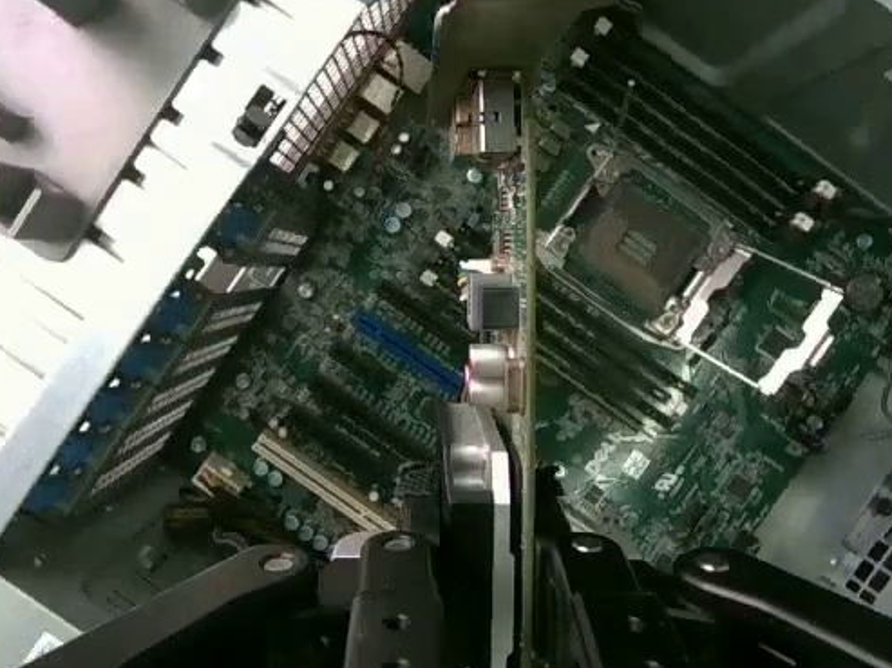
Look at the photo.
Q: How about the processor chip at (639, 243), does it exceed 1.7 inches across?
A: yes
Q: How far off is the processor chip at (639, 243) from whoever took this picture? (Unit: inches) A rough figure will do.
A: I'd say 15 inches.
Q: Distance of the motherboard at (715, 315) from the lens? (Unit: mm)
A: The camera is 379 millimetres from the motherboard at (715, 315).
